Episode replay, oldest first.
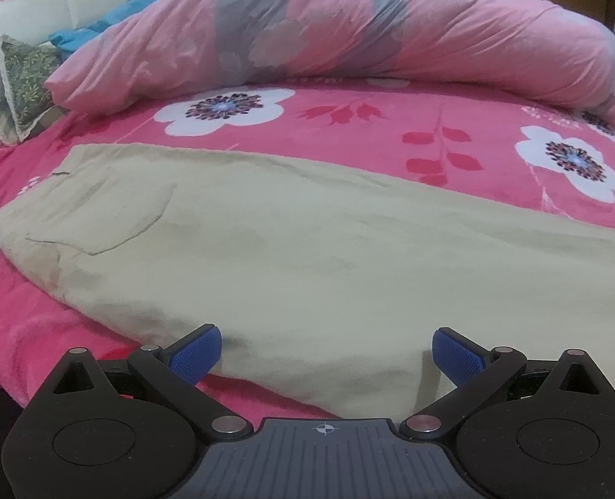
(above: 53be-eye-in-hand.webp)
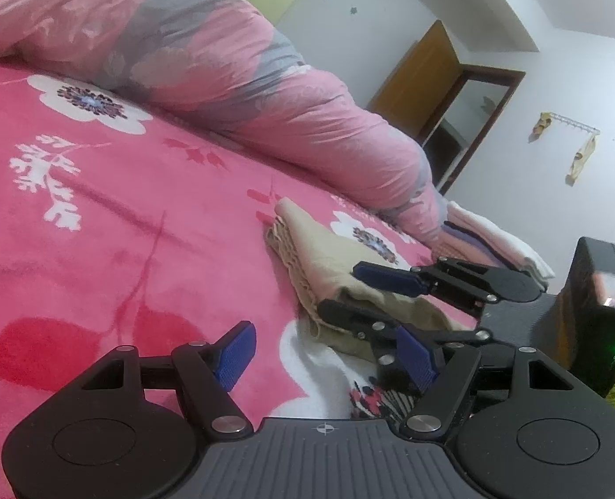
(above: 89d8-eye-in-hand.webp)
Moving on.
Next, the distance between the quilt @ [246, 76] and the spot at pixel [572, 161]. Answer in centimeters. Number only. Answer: 196
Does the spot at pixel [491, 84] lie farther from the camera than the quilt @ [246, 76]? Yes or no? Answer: Yes.
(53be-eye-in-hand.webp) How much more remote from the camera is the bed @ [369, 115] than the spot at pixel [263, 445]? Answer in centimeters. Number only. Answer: 43
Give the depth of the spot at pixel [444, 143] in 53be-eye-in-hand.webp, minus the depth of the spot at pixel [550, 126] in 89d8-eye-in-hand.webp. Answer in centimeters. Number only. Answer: -125
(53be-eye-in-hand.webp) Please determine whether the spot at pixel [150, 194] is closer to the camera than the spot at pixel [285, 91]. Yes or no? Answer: Yes.
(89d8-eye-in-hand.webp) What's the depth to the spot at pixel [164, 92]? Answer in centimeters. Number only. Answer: 55
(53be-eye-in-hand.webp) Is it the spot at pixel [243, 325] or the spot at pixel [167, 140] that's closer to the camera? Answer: spot at pixel [243, 325]
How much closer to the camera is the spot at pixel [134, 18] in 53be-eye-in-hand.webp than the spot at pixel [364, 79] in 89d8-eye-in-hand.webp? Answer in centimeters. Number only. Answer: 211
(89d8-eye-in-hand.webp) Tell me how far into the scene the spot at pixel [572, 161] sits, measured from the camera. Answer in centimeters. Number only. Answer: 148
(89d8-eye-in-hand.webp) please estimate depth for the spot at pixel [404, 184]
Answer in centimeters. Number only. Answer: 97
